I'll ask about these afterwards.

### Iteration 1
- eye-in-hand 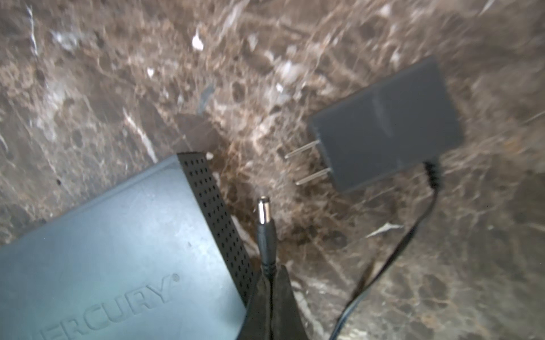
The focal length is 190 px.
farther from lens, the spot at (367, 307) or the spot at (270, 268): spot at (367, 307)
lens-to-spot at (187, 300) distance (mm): 89
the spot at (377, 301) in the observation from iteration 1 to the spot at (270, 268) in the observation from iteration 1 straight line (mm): 69

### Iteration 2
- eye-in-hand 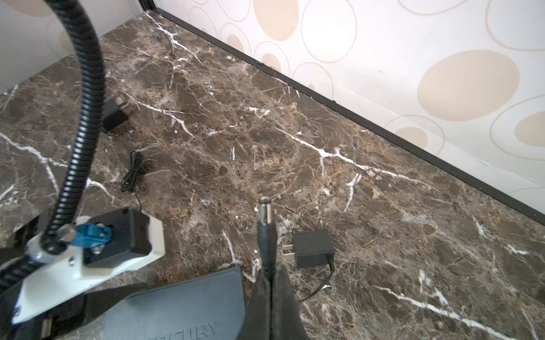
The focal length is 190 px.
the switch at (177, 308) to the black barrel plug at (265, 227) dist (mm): 224
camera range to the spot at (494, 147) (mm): 301

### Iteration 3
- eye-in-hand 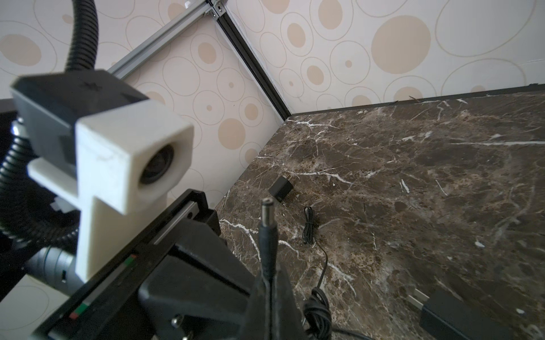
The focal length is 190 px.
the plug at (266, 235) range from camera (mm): 76
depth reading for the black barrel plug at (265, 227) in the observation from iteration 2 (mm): 76

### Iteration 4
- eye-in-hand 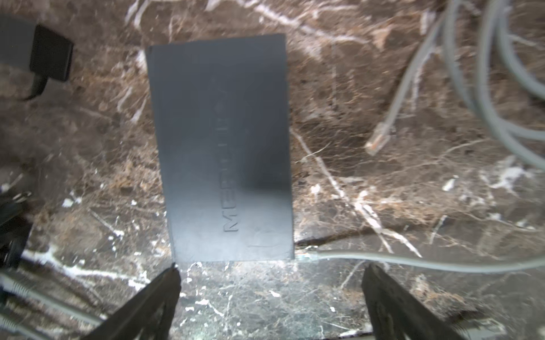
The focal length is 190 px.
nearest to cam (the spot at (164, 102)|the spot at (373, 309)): spot at (373, 309)
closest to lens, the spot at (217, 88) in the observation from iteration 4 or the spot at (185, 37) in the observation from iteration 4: spot at (217, 88) in the observation from iteration 4
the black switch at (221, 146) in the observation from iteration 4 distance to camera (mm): 143
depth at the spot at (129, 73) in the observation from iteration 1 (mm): 109
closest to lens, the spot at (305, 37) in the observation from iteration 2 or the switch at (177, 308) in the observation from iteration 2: switch at (177, 308) in the observation from iteration 2
